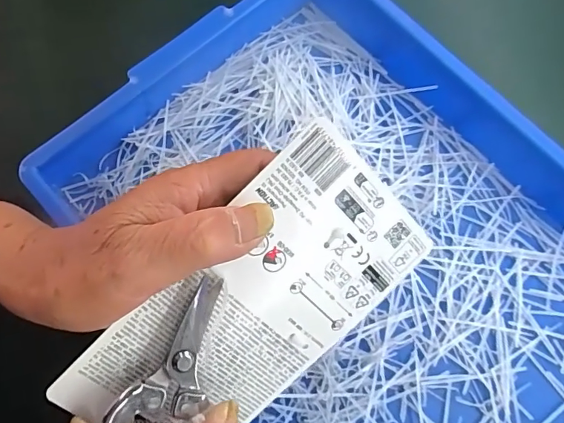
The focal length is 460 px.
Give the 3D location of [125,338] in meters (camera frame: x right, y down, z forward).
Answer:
(-0.073, 0.058, 0.209)

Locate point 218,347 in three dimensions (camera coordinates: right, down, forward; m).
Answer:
(-0.033, 0.066, 0.230)

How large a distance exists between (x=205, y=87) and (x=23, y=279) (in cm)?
20.4

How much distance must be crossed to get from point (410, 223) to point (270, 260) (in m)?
0.073

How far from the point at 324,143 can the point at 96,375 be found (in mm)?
149

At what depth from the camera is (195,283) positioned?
8.38 inches

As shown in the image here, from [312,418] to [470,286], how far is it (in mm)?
139

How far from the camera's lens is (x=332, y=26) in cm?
37.8

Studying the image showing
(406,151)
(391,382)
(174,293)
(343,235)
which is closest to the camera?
(174,293)

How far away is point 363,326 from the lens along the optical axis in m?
0.322

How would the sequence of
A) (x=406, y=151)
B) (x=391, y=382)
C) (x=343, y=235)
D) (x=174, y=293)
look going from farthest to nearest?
(x=406, y=151)
(x=391, y=382)
(x=343, y=235)
(x=174, y=293)

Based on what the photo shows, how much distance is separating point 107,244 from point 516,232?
293mm

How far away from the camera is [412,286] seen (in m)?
0.342

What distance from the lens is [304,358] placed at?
25.4 cm

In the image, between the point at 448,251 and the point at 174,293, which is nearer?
the point at 174,293

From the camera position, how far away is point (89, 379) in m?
0.209

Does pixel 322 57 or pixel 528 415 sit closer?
pixel 528 415

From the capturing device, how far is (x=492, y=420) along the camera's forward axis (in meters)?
0.330

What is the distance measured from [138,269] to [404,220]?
5.19 inches

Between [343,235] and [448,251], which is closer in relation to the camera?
[343,235]

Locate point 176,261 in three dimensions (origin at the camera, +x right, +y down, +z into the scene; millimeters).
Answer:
(-44, 20, 187)

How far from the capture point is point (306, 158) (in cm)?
21.1

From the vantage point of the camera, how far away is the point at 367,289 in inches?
9.81
